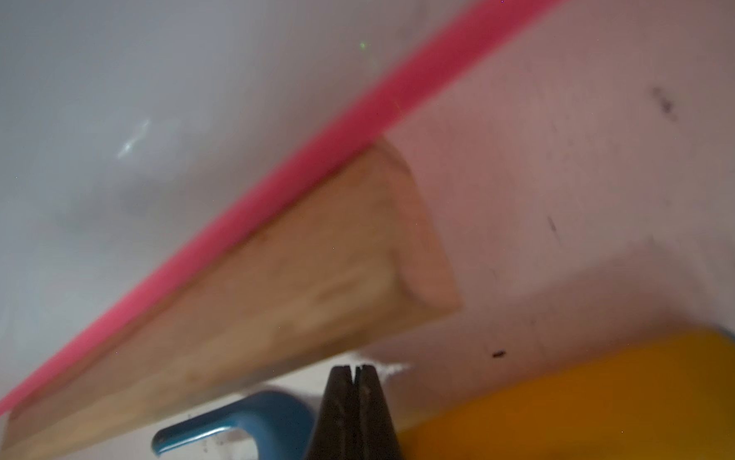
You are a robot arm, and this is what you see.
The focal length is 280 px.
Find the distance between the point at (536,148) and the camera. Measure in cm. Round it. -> 7 cm
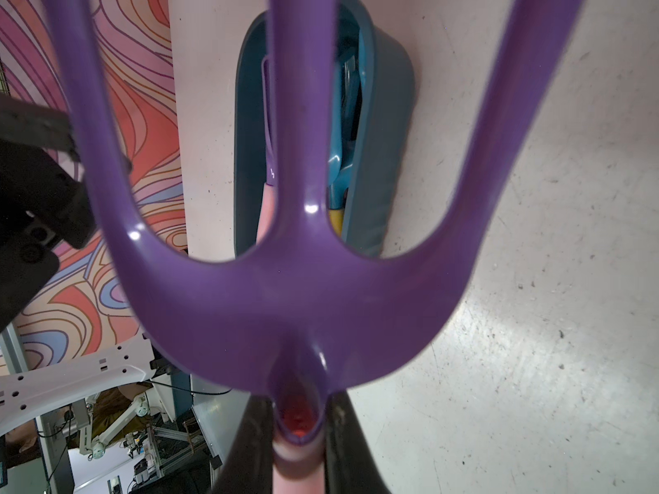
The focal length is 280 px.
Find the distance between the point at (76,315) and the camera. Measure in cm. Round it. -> 62 cm
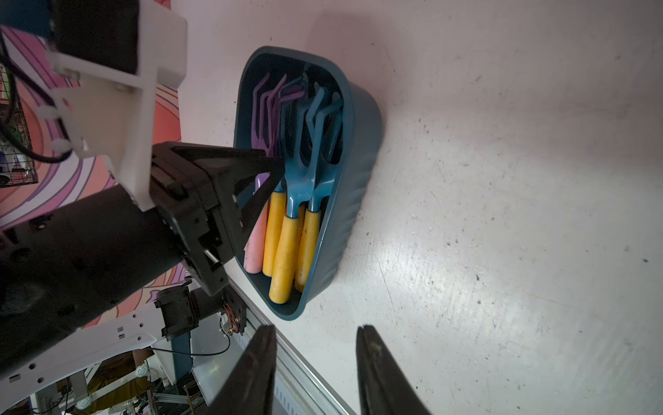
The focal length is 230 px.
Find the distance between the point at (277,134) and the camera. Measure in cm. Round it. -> 24 cm
